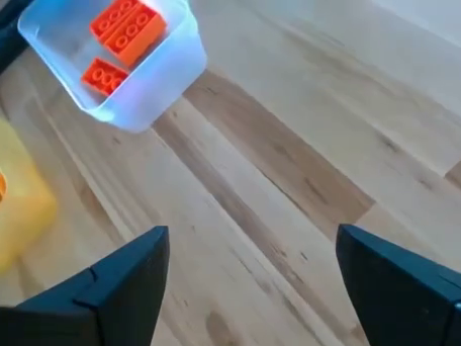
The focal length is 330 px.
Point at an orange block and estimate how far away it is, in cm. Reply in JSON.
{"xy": [139, 32], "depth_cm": 34.5}
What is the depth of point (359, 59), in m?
0.278
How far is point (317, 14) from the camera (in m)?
0.305
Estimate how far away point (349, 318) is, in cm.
22.3
